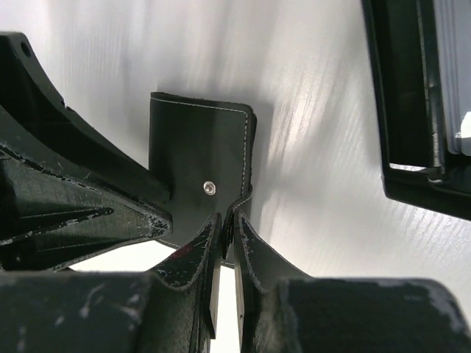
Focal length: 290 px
- gripper lateral delta to the silver snap stud: 0.012 meters to the left.
- hand lateral shift for the black stitched case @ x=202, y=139: 0.016 meters to the left.
- the silver snap stud depth from viewpoint: 0.176 meters.
